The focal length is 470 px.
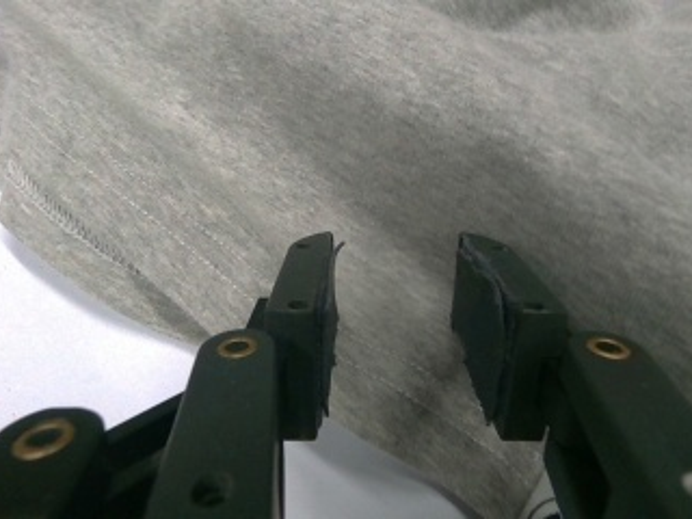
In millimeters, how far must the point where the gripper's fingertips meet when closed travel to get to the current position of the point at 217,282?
43

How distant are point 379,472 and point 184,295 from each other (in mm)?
61

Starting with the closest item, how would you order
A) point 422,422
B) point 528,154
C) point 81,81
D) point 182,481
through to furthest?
point 182,481
point 422,422
point 528,154
point 81,81

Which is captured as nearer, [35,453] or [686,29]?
[35,453]

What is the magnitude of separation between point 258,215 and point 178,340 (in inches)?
1.44

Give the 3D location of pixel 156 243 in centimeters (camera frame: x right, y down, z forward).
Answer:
(-4.7, -0.4, 11.8)

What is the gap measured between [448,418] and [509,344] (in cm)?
2.8

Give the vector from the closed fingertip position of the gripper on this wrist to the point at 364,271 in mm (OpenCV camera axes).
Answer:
(-7, -4, 0)

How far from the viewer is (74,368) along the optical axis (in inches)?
5.03

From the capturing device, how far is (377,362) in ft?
0.328

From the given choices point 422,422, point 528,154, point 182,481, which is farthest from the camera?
point 528,154

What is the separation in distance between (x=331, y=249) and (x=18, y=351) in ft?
0.324

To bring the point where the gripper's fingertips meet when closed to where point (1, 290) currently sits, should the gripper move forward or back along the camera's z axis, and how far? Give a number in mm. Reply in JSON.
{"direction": "forward", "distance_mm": 27}

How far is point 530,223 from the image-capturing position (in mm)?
99

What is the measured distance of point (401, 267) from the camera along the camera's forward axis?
11.0cm

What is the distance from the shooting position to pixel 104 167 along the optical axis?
127 millimetres

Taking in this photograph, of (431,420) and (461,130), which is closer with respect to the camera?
(431,420)

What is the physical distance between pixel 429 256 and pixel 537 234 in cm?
2.4

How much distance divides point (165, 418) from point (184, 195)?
0.069 meters

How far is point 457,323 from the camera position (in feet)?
0.306

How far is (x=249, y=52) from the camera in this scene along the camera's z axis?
0.130 meters

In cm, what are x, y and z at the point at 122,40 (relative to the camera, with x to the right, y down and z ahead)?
(-7.0, -6.9, 14.8)

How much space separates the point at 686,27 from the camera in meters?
0.160

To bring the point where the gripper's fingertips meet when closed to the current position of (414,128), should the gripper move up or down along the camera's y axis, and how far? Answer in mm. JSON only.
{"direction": "up", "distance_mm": 40}

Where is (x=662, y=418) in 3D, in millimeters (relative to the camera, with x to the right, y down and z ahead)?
(38, 19, 55)

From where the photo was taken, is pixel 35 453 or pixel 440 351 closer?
pixel 35 453

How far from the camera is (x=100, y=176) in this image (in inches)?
4.98
